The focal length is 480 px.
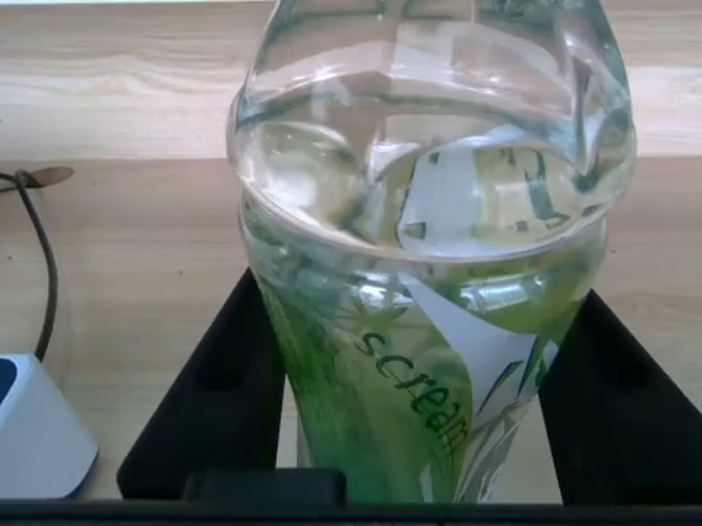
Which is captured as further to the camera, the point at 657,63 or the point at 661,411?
the point at 657,63

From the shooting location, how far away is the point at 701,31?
388 millimetres

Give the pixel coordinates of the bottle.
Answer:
(416,292)

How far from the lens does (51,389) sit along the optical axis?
190 mm

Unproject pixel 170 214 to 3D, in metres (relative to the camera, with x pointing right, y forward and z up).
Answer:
(-0.149, 0.404, 0.040)

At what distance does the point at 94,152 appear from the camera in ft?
1.643

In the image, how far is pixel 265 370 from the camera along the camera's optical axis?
0.293 feet

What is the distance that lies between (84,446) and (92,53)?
0.379 meters

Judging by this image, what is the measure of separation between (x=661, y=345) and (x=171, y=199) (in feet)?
1.253

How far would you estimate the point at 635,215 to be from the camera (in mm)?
372

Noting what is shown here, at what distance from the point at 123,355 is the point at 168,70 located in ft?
0.948

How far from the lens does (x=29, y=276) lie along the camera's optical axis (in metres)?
0.340

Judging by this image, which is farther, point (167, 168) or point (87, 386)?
point (167, 168)

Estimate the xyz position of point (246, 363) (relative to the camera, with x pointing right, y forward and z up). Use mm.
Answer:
(-19, 90, -19)

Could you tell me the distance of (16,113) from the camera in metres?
0.482

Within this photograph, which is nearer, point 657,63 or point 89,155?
point 657,63

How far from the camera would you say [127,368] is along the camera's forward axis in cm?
26.9

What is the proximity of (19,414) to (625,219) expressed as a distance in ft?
1.291
